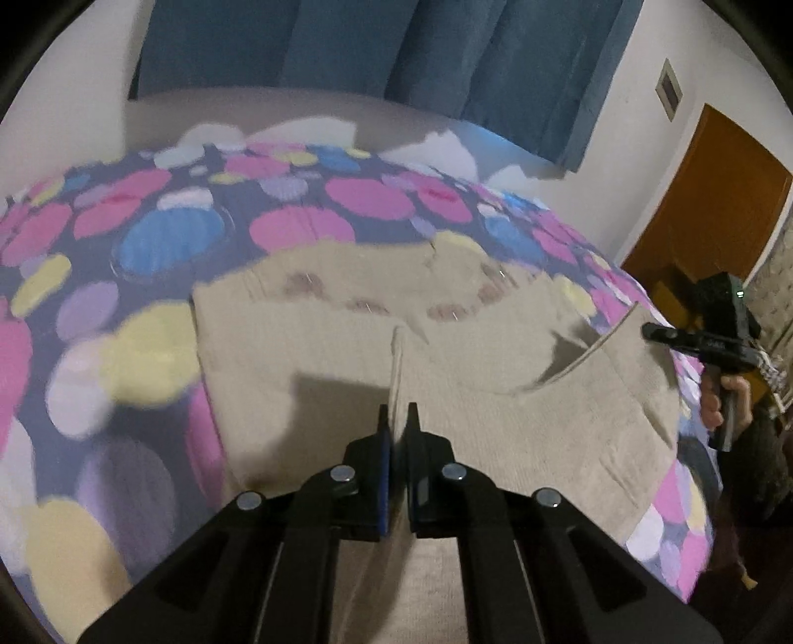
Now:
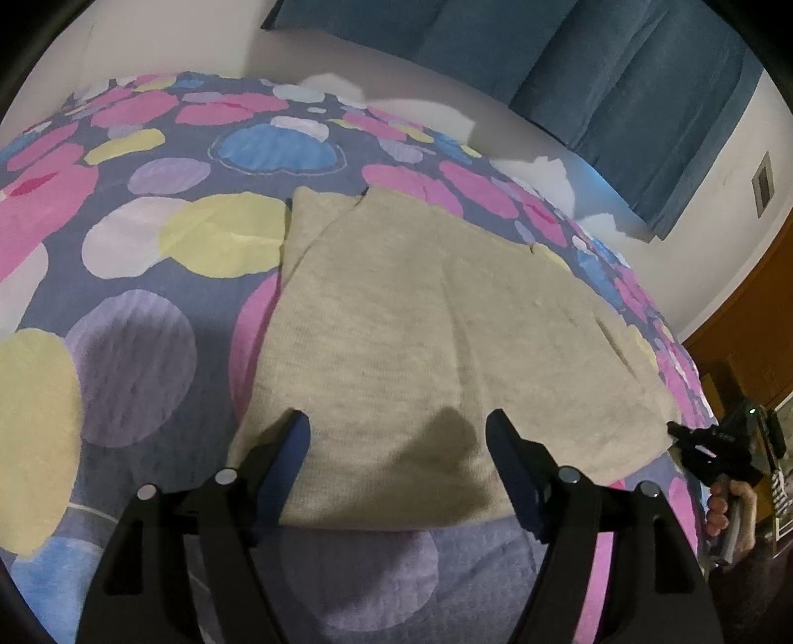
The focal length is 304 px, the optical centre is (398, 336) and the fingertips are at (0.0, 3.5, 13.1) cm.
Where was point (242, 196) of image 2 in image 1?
[151, 309]
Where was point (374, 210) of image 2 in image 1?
[266, 280]
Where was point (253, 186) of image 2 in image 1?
[156, 294]
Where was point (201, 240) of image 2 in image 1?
[133, 369]
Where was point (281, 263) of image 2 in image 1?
[202, 370]
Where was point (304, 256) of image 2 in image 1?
[217, 358]
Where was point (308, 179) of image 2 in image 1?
[202, 263]
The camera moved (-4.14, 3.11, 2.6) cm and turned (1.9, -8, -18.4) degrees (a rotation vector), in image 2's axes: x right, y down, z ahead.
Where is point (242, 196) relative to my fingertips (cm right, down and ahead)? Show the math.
Match in image 1: (151, 309)
Lens distortion: significant, but it mostly cancels in the depth
Without the rotation = (151, 309) rotated by (-1.9, 8, 18.4) degrees = (232, 258)
Parallax in y = 258 - 196 = 62 px
Pixels from centre = 258 - 336 = -78 px
Depth = (focal length · move down - pixels from centre · move ahead) / parallax = (304 · 3.11 - (-78) · 2.6) / 62 = (945.44 - (-202.8)) / 62 = 1148.24 / 62 = 18.5 cm
Right of the camera ≈ -11.5 cm
Down from the camera ≈ -10.3 cm
From the fingertips = (right, down, depth) - fingertips = (-11.5, -10.3, 18.5) - (0.0, 3.5, 13.1) = (-11.5, -13.8, 5.4) cm
If I closed now, would that point be between the fingertips? no
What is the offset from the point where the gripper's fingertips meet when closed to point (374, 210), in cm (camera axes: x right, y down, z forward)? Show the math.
Match in image 1: (266, 280)
Lens distortion: small
Without the rotation = (266, 280) rotated by (-1.9, 8, 18.4) degrees = (335, 262)
Parallax in y = 262 - 210 = 52 px
Pixels from centre = 262 - 336 = -74 px
Depth = (focal length · move down - pixels from centre · move ahead) / parallax = (304 · 3.11 - (-74) · 2.6) / 52 = (945.44 - (-192.4)) / 52 = 1137.84 / 52 = 21.9 cm
Right of the camera ≈ -1.8 cm
Down from the camera ≈ -9.7 cm
From the fingertips = (right, down, depth) - fingertips = (-1.8, -9.7, 21.9) - (0.0, 3.5, 13.1) = (-1.8, -13.2, 8.8) cm
If I closed now, would that point be between the fingertips? no
